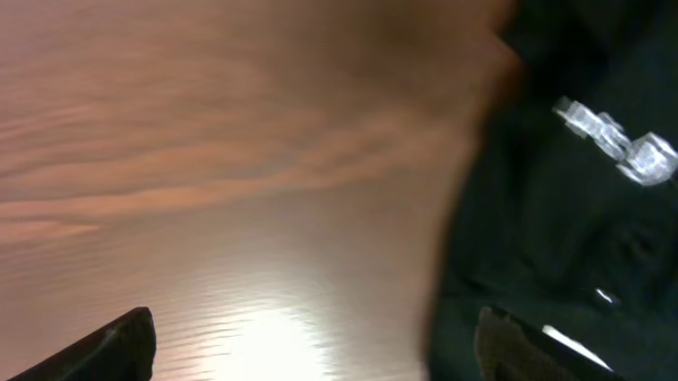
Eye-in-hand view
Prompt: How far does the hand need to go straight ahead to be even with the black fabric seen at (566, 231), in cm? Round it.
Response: Around 11 centimetres to go.

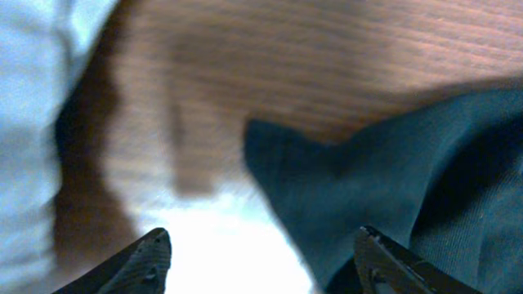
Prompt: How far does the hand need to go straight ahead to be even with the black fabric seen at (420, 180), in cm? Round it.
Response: Around 5 centimetres to go.

